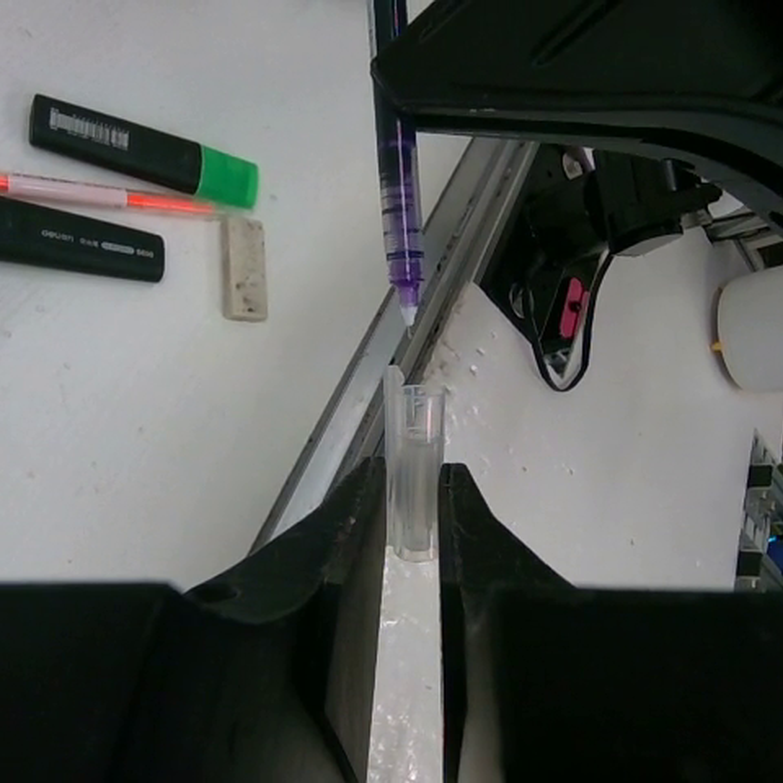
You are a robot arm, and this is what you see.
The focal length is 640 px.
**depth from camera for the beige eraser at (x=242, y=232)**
33.5cm

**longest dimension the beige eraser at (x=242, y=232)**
5.5cm

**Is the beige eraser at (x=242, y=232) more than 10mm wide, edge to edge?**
yes

